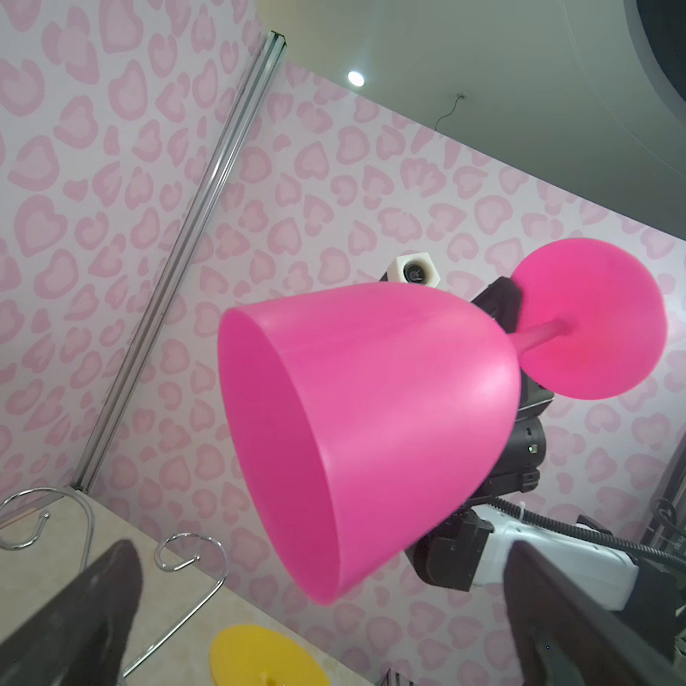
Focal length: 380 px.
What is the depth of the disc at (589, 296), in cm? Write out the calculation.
True size: about 7.3 cm
Opposite edges: (584, 238), (598, 398)
Size in pixels = sqrt((598 - 584)^2 + (398 - 238)^2) = 161 px
Depth = focal length * true size / size in pixels = 380 * 7.3 / 161 = 17.2 cm
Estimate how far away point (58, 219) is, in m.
0.523
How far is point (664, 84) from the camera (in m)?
1.703
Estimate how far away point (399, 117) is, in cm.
76.8
